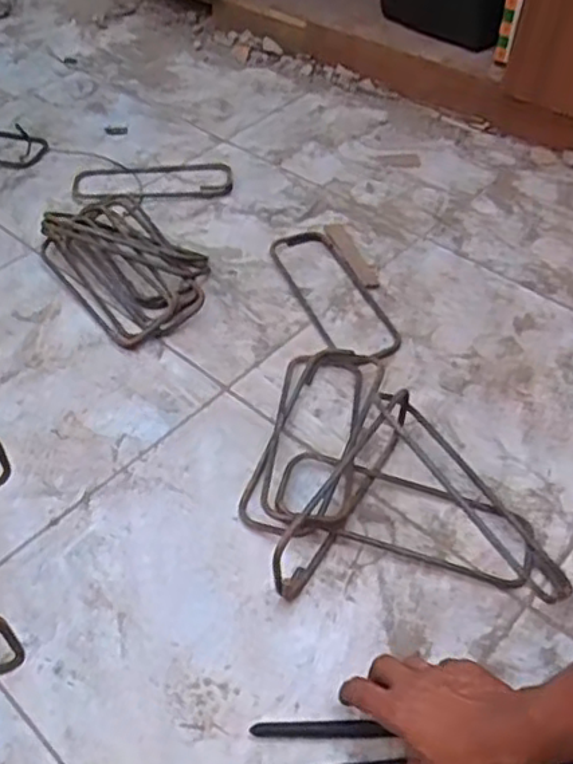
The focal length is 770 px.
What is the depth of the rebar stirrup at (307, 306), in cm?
103.3
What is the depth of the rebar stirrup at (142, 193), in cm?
121.6
